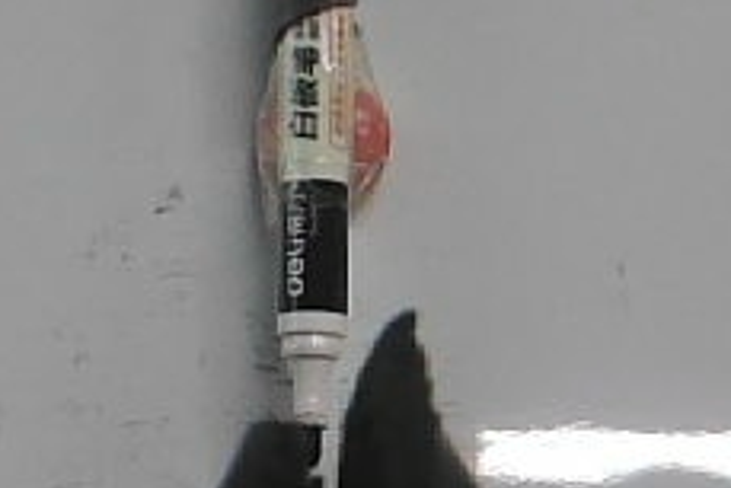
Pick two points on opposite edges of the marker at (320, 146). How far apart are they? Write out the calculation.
Physical span ≈ 2.8 cm
Endpoints: (260, 146), (387, 146)
Span in the image = 387 − 260 = 127 px
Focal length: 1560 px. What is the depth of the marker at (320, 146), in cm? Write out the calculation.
Depth = focal length × physical span / span in the image = 1560 × 2.8 / 127 = 34.4 cm
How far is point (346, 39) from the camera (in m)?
0.333
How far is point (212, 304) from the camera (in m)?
0.343
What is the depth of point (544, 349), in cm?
34.1
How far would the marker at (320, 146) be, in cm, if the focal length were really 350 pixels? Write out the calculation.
Depth = focal length × physical span / span in the image = 350 × 2.8 / 127 = 7.7 cm
